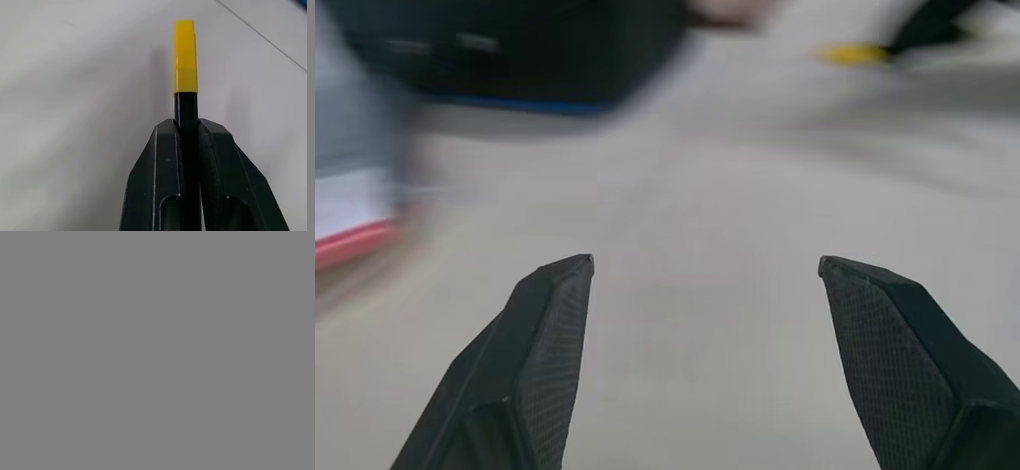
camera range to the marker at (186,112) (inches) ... 3.6
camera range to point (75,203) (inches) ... 4.3
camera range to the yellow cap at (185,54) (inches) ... 3.9
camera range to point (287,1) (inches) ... 8.9
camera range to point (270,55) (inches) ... 7.6
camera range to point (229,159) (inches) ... 2.6
